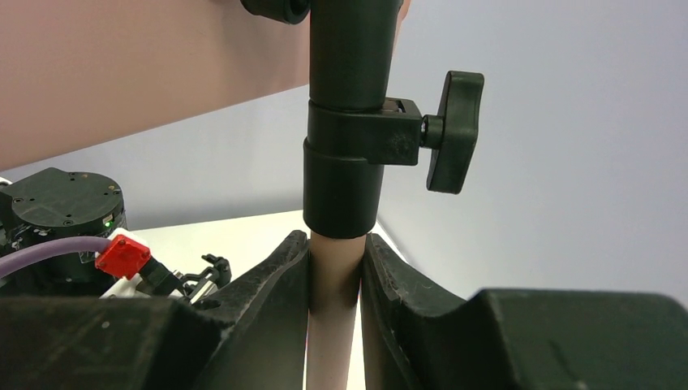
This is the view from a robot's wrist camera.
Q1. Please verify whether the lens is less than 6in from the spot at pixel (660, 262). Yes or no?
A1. no

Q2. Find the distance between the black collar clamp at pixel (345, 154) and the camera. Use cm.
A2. about 9.2cm

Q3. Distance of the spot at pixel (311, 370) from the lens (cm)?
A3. about 14.0cm

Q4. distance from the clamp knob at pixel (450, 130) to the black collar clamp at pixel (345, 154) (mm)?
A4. about 29mm

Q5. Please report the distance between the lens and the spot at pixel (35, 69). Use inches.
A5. about 3.1in

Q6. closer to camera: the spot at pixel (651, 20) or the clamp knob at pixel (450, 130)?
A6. the clamp knob at pixel (450, 130)

